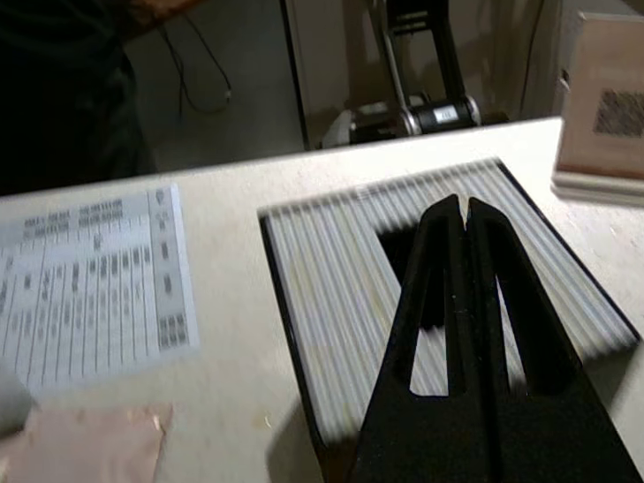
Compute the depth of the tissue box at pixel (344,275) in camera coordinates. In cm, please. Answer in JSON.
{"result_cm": 25.9}
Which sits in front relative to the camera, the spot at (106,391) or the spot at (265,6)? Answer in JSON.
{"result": "spot at (106,391)"}
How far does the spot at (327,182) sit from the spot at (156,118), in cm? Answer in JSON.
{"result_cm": 137.8}
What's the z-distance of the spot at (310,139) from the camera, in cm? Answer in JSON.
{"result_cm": 194.0}
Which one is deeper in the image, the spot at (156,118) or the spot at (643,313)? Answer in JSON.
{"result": "spot at (156,118)"}
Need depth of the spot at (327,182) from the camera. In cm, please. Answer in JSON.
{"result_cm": 55.8}
